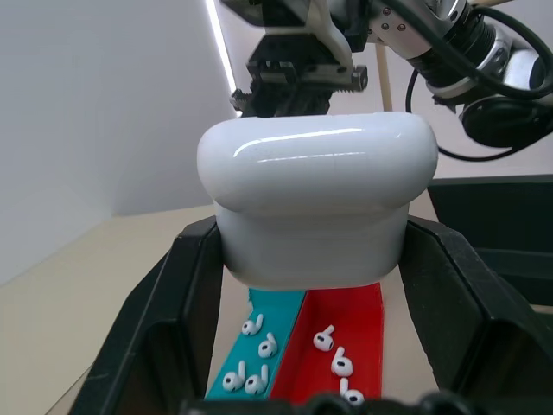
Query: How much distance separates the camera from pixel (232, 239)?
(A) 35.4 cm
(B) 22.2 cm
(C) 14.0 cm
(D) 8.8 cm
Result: D
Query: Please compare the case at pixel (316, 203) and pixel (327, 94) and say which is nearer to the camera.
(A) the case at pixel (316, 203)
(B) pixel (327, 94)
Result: A
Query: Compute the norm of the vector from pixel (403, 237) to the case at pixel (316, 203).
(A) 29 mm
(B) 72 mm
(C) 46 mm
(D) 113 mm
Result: A
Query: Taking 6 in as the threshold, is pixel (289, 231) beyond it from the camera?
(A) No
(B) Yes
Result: A
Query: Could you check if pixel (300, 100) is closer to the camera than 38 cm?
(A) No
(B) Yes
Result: B
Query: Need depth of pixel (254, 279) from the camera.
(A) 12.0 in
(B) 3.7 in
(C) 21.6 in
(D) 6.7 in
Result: B
